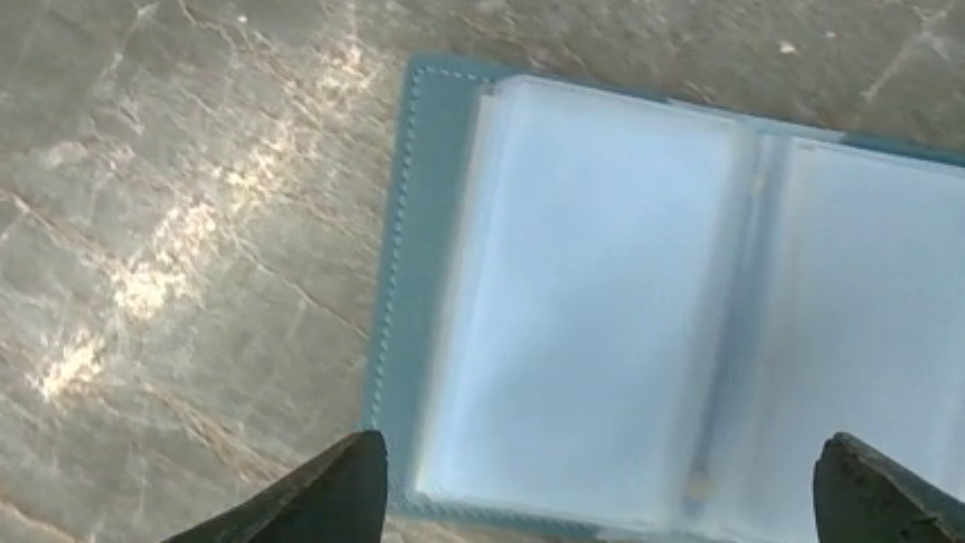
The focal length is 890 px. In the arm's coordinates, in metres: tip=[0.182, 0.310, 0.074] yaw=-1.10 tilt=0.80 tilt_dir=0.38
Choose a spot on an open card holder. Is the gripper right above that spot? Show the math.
Open card holder: pixel (716, 338)
Spot straight below the gripper: (575, 408)
Offset right in the image: about 0.033 m
Offset up in the image: about 0.016 m
Image right, in the arm's axes = (cos(yaw), sin(yaw)) = (cos(-1.10), sin(-1.10)) = (0.454, -0.891)
Image up, in the arm's axes = (-sin(yaw), cos(yaw)) = (0.891, 0.454)
Move = offset right * image right + offset up * image up = 0.033 * (0.454, -0.891) + 0.016 * (0.891, 0.454) = (0.029, -0.022) m
Target = tip + move = (0.182, 0.310) + (0.029, -0.022) = (0.211, 0.288) m
Distance to move = sqrt(0.029^2 + (-0.022)^2) = 0.036 m
Lined up (within 0.02 m)? 0.036 >= 0.02, so no
